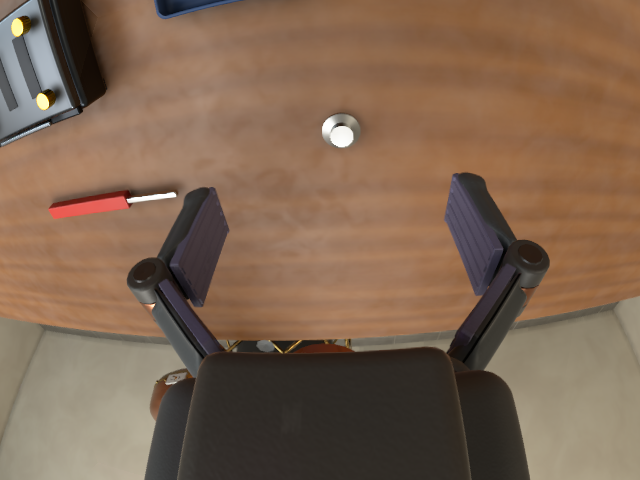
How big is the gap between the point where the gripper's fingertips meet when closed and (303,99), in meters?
0.164

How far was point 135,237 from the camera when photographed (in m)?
0.374

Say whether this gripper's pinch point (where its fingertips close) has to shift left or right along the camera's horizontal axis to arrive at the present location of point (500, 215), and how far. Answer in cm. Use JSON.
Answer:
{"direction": "right", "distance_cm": 5.7}

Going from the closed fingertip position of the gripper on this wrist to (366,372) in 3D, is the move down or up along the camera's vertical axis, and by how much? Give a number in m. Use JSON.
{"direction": "down", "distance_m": 0.031}

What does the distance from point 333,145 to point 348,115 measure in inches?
1.25

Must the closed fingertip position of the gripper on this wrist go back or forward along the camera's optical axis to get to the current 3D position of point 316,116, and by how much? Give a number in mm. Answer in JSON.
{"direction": "forward", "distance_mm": 137}

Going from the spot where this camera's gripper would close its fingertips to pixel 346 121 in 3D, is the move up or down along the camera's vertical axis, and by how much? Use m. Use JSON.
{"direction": "up", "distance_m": 0.086}

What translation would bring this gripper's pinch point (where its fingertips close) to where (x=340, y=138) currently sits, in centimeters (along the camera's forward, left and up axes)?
(13.7, -1.2, 7.0)

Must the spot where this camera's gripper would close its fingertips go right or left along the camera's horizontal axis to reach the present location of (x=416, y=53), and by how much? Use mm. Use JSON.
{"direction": "right", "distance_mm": 72}

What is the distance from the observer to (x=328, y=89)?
255mm

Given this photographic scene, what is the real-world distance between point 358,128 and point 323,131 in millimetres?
31

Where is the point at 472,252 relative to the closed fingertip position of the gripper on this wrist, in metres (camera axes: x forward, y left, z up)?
(-0.026, -0.048, -0.021)

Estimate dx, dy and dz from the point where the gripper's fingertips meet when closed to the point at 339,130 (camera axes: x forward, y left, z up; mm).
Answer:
(132, -10, 76)

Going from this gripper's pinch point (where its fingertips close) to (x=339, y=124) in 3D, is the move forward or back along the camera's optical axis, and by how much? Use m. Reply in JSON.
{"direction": "forward", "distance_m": 0.132}

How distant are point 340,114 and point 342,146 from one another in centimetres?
2.8

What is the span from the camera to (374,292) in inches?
17.22

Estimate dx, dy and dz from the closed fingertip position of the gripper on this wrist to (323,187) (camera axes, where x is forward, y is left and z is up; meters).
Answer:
(0.189, 0.002, 0.036)

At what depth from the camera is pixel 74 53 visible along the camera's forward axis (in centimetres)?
18.8

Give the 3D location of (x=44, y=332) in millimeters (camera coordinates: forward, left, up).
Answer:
(2317, 2673, -897)

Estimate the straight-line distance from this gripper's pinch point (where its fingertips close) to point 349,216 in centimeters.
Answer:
21.5
